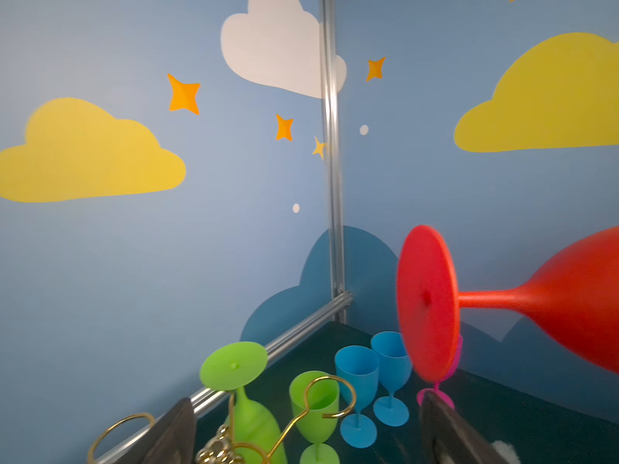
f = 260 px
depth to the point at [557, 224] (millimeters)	533
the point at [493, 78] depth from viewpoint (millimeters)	563
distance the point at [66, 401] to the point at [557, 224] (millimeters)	932
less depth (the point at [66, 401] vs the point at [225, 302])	point at [66, 401]
